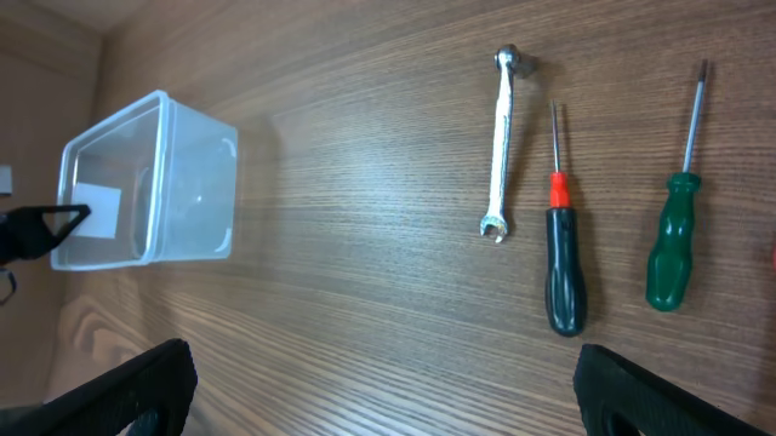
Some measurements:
### Tell me whether the wrench at (502, 143) is left or right of the green-handled screwdriver at (673, 230) in the image.
left

### Which vertical direction in the frame gets the green-handled screwdriver at (673, 230) over to the wrench at (502, 143)?
up

